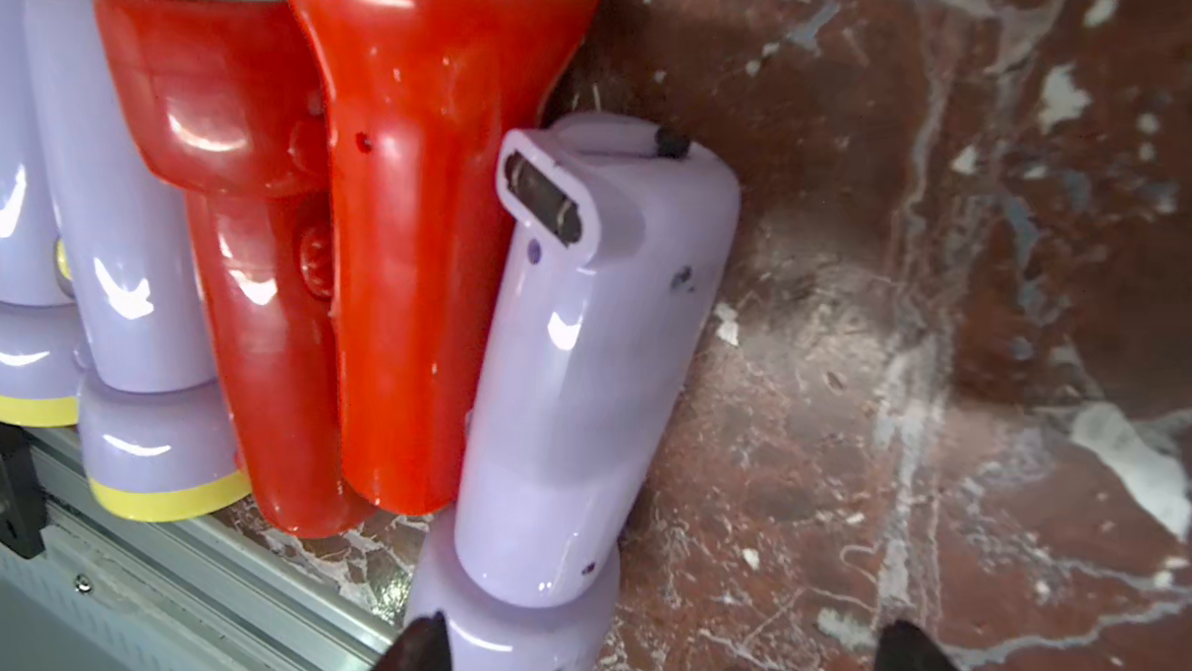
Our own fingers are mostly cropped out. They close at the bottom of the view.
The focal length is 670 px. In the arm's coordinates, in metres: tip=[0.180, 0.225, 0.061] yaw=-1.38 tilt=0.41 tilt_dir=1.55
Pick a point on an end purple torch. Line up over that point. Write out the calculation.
End purple torch: at (592, 330)
Going straight down, the gripper lands at: (759, 428)
Gap right in the picture ≈ -0.020 m
Gap up in the picture ≈ 0.033 m
Picture right, in the arm's axes = (cos(yaw), sin(yaw)) = (cos(-1.38), sin(-1.38)) = (0.190, -0.982)
Picture up, in the arm's axes = (-sin(yaw), cos(yaw)) = (0.982, 0.190)
Move = gap right × picture right + gap up × picture up = -0.020 × (0.190, -0.982) + 0.033 × (0.982, 0.190) = (0.029, 0.026) m
New position = tip + move = (0.180, 0.225) + (0.029, 0.026) = (0.209, 0.251) m
Length of the move = √(0.029² + 0.026²) = 0.039 m
Already lined up (within 0.02 m)? 0.039 ≥ 0.02, so no
